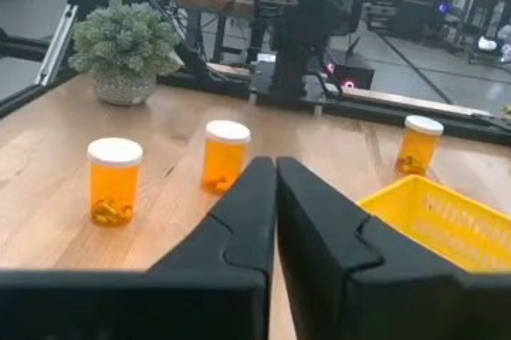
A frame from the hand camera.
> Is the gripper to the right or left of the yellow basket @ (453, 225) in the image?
left
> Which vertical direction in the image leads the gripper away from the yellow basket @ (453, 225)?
up
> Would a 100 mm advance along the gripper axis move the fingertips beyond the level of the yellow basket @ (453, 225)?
No
